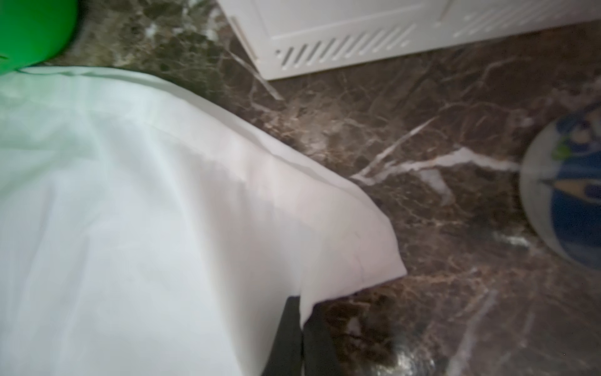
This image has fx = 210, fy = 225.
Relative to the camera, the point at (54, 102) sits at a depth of 134 millimeters.
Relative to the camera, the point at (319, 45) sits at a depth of 96 millimeters.
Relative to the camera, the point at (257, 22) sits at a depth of 83 millimeters.
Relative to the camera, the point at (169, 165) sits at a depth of 114 millimeters.
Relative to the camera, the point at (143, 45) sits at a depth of 135 millimeters.
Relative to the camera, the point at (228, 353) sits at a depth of 105 millimeters.
